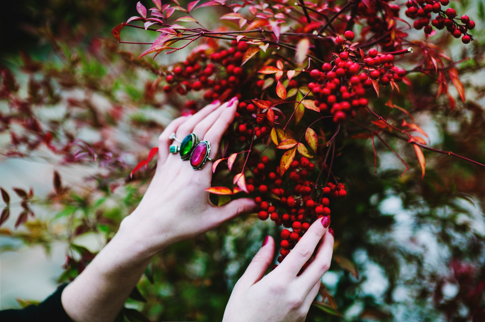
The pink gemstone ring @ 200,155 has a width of 0.9in.
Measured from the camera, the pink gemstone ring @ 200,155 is 11.6in away.
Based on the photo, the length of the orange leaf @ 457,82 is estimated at 1.4in.
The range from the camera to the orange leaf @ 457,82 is 11.5in.
